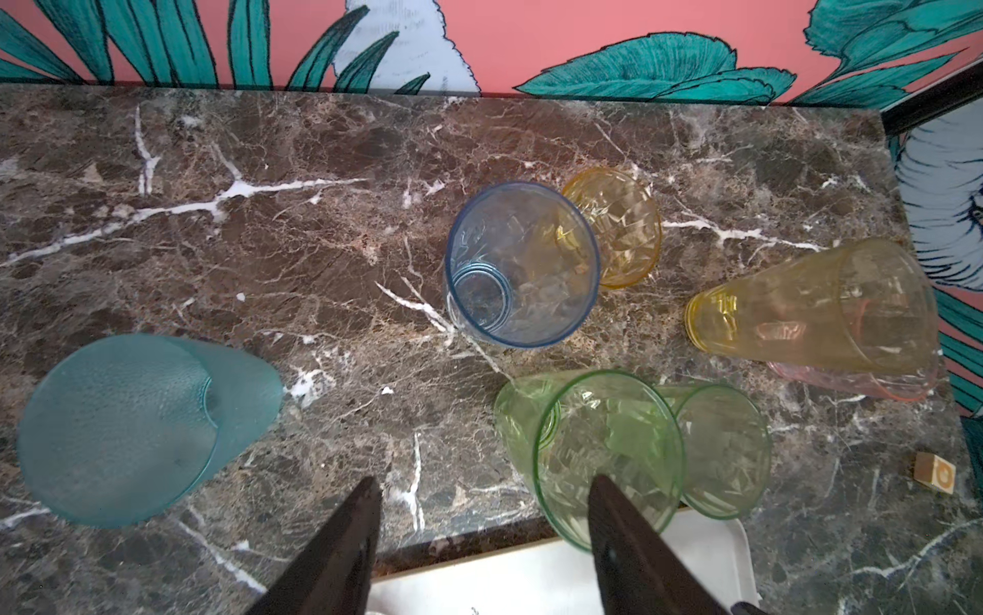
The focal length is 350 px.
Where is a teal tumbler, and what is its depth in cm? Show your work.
Position in the image: (148, 408)
Endpoints: (91, 343), (193, 488)
Size in pixels = sqrt((193 - 91)^2 + (488 - 343)^2) = 177 px
Physical size: about 7.8 cm
Distance = focal length * physical size / size in pixels = 350 * 7.8 / 177 = 15.4 cm
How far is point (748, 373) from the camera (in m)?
0.354
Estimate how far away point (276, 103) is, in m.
0.301
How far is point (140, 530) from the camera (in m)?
0.243
